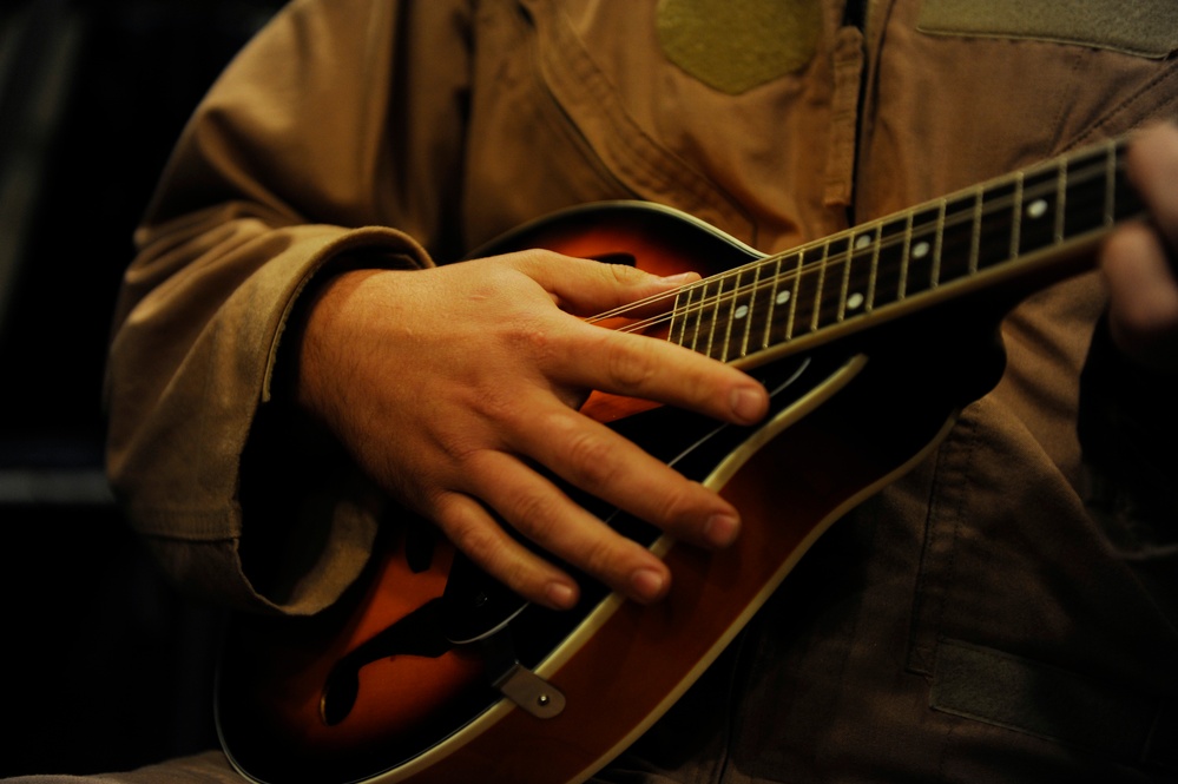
* **width (the fretboard at [909, 259]):** 32 mm
* **distance camera to the mandolin string at [841, 255]:** 410 mm
* **range the mandolin string at [841, 255] to the fretboard at [909, 259]:** 30 mm
